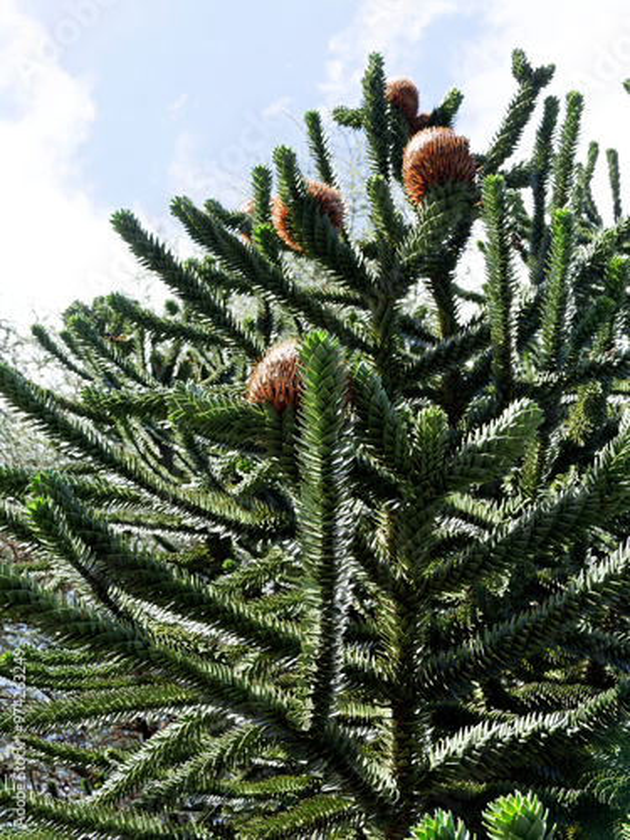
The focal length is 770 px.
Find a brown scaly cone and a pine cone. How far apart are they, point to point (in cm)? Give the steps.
Brown scaly cone: pixel (281, 378), depth ≈ 102.2 cm
Pine cone: pixel (435, 160), depth ≈ 160.0 cm
Gap in the image plane ≈ 56.8 cm
Depth gap = 160.0 - 102.2 = 57.8 cm
Distance = sqrt(gap in the image plane^2 + depth gap^2) = sqrt(56.8^2 + 57.8^2) = 81.0 cm
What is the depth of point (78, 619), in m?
0.871
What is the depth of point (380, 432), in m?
1.012
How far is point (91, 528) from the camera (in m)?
0.897
